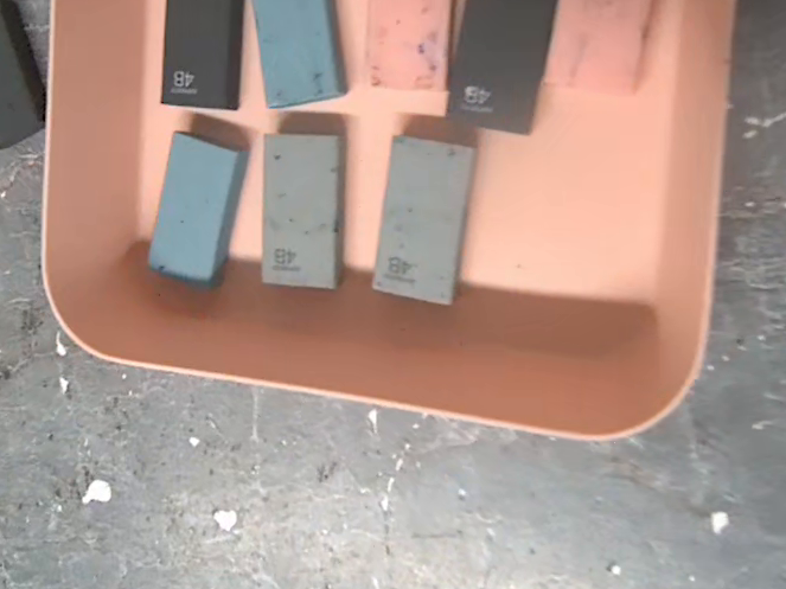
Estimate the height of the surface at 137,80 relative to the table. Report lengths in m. It's 0.000 meters up.
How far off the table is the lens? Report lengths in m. The camera is at 0.247 meters.
